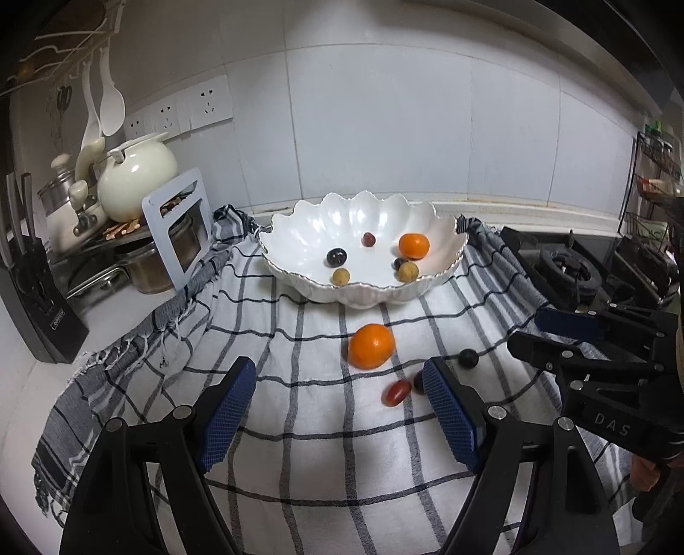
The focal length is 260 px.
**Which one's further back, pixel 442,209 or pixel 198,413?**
pixel 442,209

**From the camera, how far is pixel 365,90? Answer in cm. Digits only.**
35.2

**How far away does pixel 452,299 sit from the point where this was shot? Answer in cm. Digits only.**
31.7

